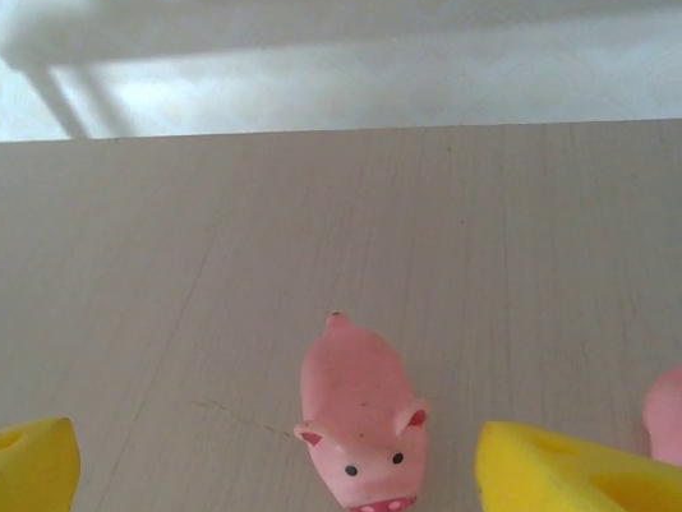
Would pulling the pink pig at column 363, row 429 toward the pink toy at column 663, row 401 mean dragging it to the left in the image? no
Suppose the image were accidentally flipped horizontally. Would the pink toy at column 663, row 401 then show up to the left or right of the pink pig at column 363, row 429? left
